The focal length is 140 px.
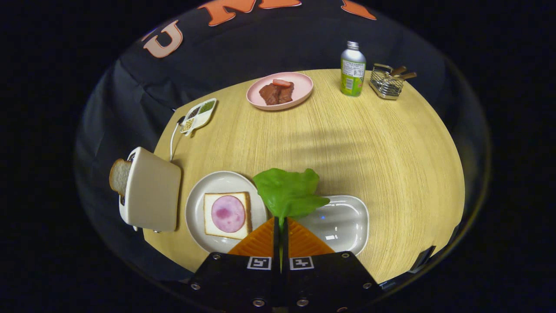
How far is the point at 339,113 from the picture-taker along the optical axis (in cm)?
30.8

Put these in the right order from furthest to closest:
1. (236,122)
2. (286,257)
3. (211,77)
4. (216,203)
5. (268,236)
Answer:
(211,77)
(236,122)
(216,203)
(268,236)
(286,257)

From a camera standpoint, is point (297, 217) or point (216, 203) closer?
point (297, 217)

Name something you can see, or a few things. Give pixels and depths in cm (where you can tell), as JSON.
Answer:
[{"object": "wire basket", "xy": [386, 84]}, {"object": "round white plate", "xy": [217, 182], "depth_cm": 29.1}, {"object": "green-labelled bottle", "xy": [352, 69], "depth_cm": 23.2}, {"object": "cream toaster", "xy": [152, 195]}, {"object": "green lettuce leaf", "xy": [289, 191], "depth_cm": 16.0}, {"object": "white oblong tray", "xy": [347, 221], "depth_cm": 20.1}]

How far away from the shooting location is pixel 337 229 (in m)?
0.200

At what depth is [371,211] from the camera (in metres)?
0.205

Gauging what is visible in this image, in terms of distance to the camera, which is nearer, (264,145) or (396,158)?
(396,158)

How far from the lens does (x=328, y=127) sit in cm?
30.0

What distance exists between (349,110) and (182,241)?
59.0 centimetres

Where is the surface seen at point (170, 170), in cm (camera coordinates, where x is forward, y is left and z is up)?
(29.2, 29.7, -2.6)

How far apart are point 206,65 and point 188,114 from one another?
315 mm

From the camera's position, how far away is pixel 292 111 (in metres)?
0.347

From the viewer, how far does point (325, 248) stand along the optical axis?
8.2 cm

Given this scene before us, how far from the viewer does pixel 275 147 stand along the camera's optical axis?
1.030 feet

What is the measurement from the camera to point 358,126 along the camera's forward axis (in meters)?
0.281

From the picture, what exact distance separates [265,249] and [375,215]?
21.8 centimetres

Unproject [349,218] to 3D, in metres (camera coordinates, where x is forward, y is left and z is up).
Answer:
(0.203, -0.112, -0.109)

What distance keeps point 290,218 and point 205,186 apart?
23.9 cm
